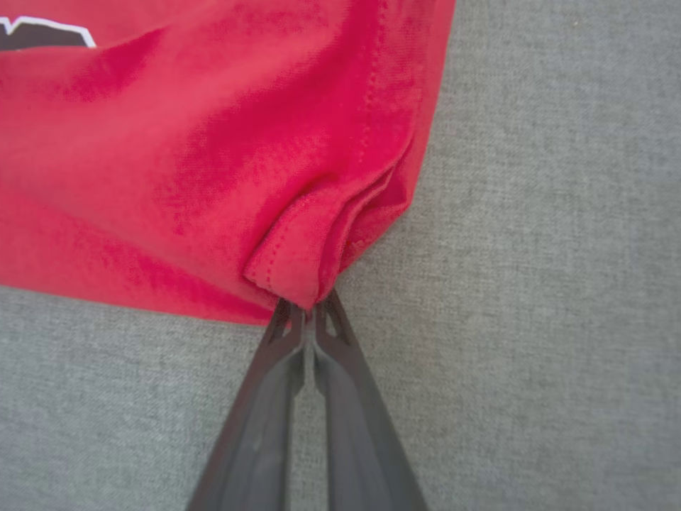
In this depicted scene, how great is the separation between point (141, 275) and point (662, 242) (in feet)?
0.49

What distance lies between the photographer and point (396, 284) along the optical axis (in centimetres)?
10.1

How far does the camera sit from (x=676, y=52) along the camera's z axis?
0.12 meters

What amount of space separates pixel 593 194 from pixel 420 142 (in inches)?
2.07

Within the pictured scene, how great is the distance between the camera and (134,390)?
0.10m

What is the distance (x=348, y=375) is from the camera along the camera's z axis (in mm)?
68

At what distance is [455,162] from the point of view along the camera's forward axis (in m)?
0.11

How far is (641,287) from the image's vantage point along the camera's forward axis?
0.324ft

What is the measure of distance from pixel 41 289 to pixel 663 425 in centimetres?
18.2

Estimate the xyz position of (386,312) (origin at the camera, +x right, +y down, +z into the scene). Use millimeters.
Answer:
(13, 16, 99)

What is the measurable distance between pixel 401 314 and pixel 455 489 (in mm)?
46

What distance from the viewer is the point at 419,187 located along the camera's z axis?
10.5cm

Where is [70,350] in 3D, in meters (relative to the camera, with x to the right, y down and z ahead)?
(-0.082, 0.029, 0.100)

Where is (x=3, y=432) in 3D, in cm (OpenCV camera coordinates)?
(-10.4, 5.5, 9.8)

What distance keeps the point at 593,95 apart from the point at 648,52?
0.03 metres

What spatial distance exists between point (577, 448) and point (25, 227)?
6.71 inches

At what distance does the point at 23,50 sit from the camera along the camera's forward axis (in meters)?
0.11

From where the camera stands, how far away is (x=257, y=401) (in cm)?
6.2
